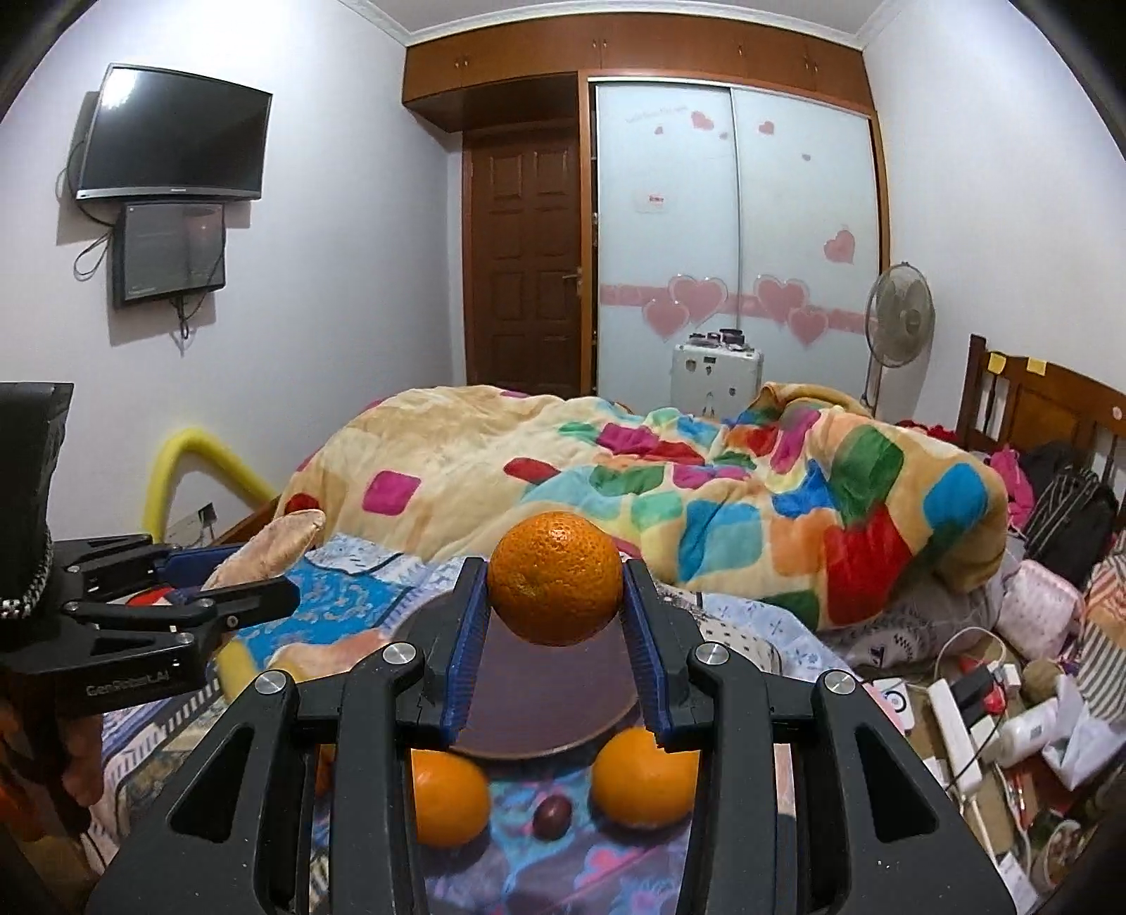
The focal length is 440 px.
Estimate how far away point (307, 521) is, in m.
0.17
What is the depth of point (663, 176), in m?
1.66
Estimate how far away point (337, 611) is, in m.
0.36
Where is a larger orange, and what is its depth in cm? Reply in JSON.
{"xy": [553, 570], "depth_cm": 10.0}
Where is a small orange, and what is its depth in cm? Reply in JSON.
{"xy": [642, 786], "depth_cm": 16.9}
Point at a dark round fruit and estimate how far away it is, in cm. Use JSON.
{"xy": [553, 814], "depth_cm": 17.6}
